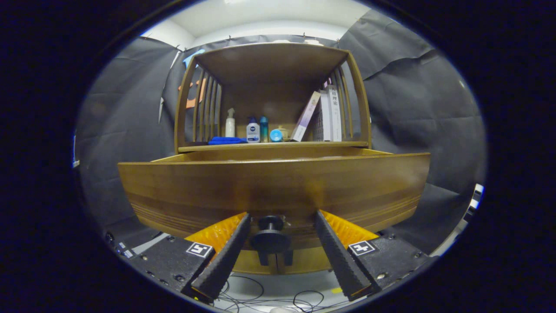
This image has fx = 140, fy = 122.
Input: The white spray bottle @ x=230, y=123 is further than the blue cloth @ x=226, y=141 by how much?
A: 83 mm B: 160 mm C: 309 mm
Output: A: 83 mm
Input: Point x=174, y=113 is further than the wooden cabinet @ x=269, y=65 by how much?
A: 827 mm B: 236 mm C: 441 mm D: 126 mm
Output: C: 441 mm
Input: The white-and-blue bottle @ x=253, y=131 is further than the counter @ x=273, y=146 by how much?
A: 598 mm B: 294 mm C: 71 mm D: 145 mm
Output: B: 294 mm
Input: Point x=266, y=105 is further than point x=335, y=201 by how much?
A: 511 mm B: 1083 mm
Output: A: 511 mm
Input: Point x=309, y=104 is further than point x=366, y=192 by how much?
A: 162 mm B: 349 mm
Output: B: 349 mm
